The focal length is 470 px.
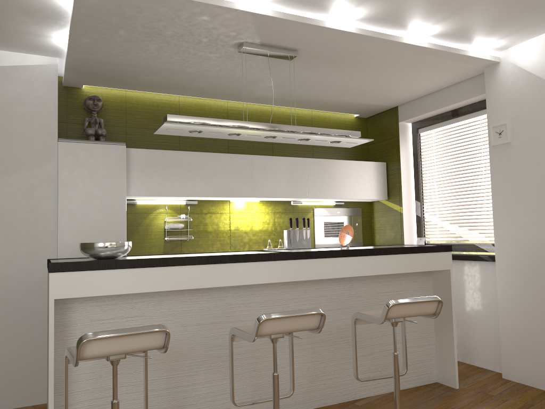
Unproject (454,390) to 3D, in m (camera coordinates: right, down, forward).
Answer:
(1.43, 1.46, 3.71)

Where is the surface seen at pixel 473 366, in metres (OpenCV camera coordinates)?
(1.85, 1.49, 4.35)

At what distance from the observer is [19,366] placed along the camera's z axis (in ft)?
11.8

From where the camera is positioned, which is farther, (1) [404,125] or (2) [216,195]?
(1) [404,125]

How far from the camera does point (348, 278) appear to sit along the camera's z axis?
360 cm

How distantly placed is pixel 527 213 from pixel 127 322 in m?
3.13

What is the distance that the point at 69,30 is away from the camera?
10.5 ft

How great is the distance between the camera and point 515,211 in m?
3.88

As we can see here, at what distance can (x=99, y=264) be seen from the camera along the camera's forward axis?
2.63 metres

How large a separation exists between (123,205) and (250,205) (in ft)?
4.79

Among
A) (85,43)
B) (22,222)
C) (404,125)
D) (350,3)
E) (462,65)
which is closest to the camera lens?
(350,3)

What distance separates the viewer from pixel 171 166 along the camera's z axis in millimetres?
4364

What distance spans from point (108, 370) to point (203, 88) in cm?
271

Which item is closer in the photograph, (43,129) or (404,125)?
(43,129)

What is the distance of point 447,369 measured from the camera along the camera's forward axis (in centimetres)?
382

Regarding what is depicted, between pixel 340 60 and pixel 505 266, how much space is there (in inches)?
86.6

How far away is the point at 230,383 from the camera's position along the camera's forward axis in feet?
8.78

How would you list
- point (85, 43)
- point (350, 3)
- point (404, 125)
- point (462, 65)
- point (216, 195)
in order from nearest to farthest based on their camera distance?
point (350, 3) < point (85, 43) < point (462, 65) < point (216, 195) < point (404, 125)

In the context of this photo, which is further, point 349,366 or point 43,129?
point 43,129

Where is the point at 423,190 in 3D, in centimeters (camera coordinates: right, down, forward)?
(167, -16, 521)

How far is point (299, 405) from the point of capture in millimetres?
3345

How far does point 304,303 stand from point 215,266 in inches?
32.6

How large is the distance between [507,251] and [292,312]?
2.40 meters
